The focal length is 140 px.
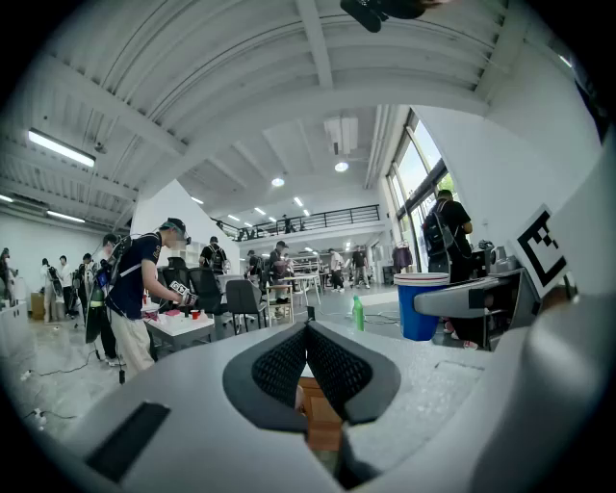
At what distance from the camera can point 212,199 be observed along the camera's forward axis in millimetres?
7073

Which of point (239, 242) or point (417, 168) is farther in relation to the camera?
point (239, 242)

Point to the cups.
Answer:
(409, 320)

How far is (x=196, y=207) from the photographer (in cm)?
369.6

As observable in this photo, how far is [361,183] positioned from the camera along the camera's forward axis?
20.171 feet

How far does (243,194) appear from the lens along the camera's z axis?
701.7 centimetres

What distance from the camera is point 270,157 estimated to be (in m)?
5.670

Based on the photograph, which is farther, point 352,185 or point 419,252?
point 352,185

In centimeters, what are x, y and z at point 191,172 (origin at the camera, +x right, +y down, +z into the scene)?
(-531.8, -338.8, 513.7)

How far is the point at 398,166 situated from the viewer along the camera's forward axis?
4207mm

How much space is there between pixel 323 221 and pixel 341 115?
424.7 centimetres

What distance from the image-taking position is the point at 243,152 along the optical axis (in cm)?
509.9

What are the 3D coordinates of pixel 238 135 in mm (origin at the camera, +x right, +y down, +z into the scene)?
(-780, -1255, 1299)

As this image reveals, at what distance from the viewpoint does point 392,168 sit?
15.173ft

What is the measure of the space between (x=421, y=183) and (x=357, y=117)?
2.716 metres

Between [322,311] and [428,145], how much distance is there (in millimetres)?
4449

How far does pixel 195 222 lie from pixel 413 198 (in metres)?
6.289
